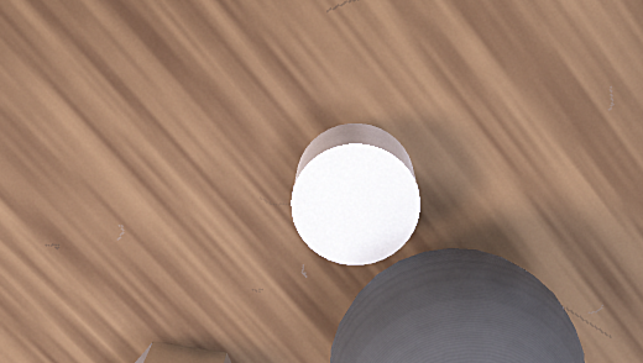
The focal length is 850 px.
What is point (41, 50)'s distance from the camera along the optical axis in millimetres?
233

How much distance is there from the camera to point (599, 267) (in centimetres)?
24.7

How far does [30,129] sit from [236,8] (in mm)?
67

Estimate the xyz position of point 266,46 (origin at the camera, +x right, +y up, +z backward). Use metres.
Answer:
(-0.015, 0.036, -0.231)

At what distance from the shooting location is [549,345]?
19.7 cm

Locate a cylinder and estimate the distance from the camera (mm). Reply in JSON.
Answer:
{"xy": [355, 195], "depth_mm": 220}

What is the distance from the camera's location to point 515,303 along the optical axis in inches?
7.86

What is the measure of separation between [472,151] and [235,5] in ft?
0.250

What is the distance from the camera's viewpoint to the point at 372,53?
0.756ft

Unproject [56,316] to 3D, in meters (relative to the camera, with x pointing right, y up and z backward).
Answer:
(-0.078, -0.040, -0.258)

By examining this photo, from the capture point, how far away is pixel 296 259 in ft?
0.819

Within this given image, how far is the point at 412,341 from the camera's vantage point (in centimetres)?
19.6

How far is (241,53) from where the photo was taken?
23.2cm
